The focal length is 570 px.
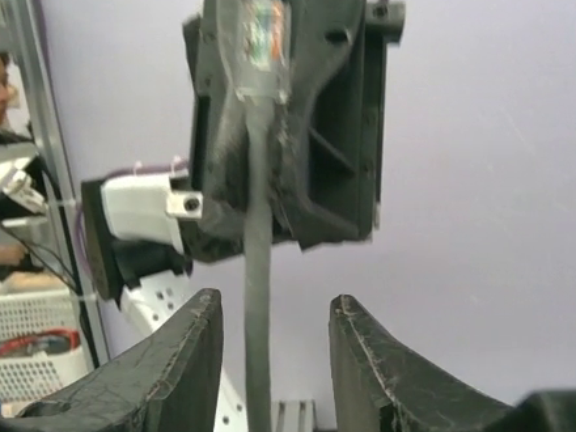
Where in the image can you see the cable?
(257, 245)

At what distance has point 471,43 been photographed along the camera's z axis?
66.9 centimetres

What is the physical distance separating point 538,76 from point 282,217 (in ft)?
2.042

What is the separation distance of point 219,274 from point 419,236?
0.886ft

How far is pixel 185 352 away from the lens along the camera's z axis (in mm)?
97

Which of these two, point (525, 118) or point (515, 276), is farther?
point (515, 276)

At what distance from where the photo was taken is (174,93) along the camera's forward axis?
2.337 ft

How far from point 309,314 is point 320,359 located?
71mm

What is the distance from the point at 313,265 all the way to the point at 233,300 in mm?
121

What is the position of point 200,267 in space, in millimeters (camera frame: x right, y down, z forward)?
(-118, 71, 767)

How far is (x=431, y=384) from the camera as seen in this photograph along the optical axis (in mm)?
83

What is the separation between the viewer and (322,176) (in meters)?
0.201

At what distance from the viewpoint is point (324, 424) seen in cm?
80.5

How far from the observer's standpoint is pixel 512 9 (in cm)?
65.6

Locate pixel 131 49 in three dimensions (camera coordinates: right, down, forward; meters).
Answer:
(-0.192, -0.204, 0.700)

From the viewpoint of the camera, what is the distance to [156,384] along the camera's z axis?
0.084 meters

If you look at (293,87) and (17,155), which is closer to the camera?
(293,87)

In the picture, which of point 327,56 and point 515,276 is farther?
point 515,276
